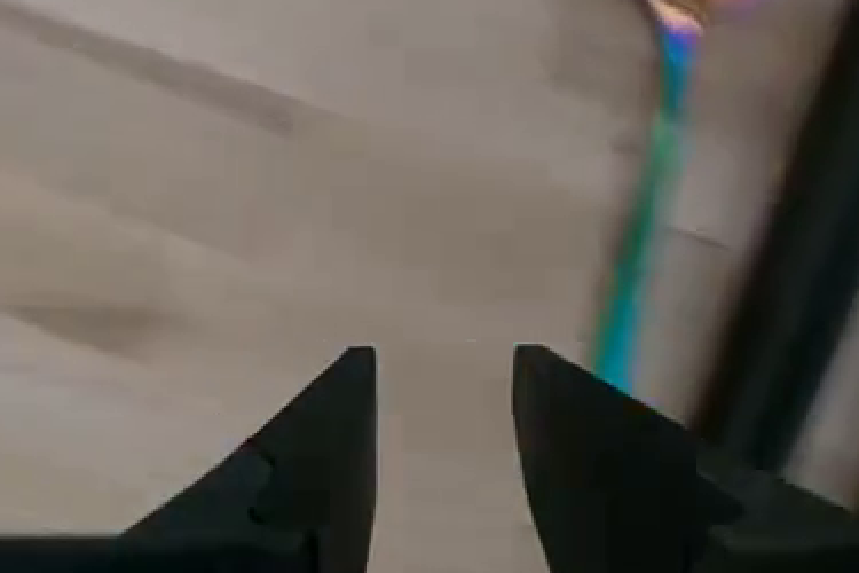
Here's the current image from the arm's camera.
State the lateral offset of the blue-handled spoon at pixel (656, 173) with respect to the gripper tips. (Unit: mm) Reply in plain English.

The lateral move that lines the hand up with the blue-handled spoon at pixel (656, 173) is 63mm right.

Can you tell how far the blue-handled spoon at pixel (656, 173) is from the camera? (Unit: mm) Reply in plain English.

The blue-handled spoon at pixel (656, 173) is at a depth of 191mm.

